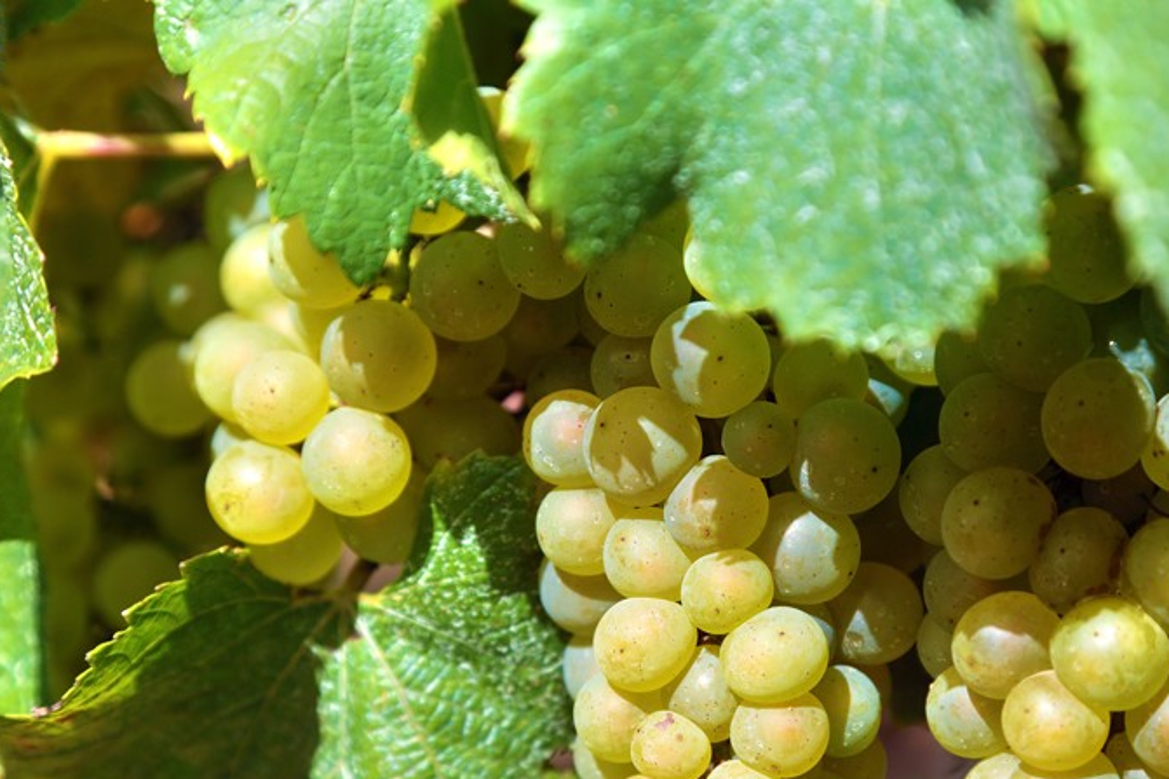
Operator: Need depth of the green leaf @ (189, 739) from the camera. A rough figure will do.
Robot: around 0.30 meters
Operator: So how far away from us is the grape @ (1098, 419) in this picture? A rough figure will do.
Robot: around 0.23 meters
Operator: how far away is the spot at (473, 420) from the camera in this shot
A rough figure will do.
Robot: around 0.27 meters
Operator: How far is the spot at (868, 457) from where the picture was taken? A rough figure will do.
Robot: around 0.24 meters
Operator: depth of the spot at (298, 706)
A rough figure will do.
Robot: around 0.30 meters
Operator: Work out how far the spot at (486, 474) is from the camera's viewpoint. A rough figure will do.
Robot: around 0.27 meters
